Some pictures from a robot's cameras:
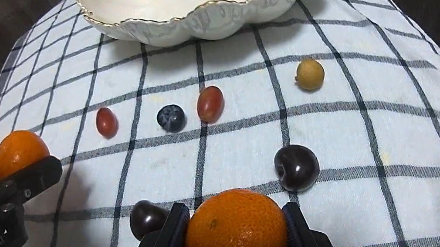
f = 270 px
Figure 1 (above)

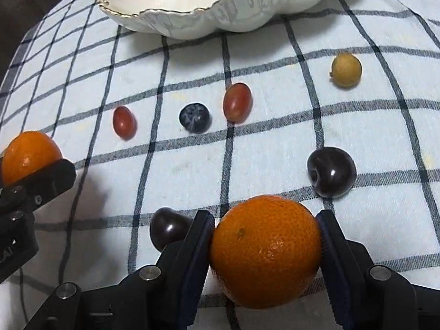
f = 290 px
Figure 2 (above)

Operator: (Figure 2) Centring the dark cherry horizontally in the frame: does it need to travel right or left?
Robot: Left.
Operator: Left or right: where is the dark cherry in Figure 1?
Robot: Right.
